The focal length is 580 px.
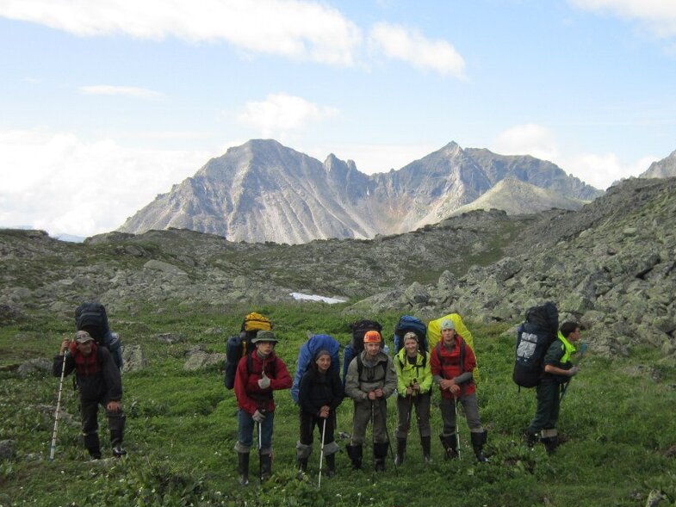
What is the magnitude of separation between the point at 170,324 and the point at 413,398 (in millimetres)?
21968

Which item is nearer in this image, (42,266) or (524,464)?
(524,464)

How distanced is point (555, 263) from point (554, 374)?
1130 inches

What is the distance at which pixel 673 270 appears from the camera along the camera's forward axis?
2554 centimetres

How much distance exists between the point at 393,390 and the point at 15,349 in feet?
56.1

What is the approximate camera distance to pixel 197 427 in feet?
49.1

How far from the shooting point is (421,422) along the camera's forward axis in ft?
38.2

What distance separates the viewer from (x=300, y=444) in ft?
37.4

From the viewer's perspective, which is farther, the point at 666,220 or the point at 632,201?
the point at 632,201

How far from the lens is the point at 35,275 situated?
44128 mm

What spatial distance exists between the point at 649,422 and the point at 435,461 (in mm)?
4929

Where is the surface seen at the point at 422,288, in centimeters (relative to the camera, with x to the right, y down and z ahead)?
(542, 230, 3680)

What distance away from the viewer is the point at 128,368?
21.4m

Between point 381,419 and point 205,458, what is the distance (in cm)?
399

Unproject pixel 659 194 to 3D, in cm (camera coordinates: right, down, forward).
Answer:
(3535, -650, 6186)

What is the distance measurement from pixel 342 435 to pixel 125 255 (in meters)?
52.0

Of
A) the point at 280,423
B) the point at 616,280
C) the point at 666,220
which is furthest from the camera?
the point at 666,220

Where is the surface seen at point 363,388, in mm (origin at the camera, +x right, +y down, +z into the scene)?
(523, 2677, 11358)

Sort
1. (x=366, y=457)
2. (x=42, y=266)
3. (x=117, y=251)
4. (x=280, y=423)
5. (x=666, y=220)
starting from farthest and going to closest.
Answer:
(x=117, y=251) → (x=42, y=266) → (x=666, y=220) → (x=280, y=423) → (x=366, y=457)

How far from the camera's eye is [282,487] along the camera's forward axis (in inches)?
400

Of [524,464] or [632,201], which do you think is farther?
[632,201]

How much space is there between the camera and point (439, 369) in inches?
456

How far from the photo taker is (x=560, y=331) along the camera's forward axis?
454 inches
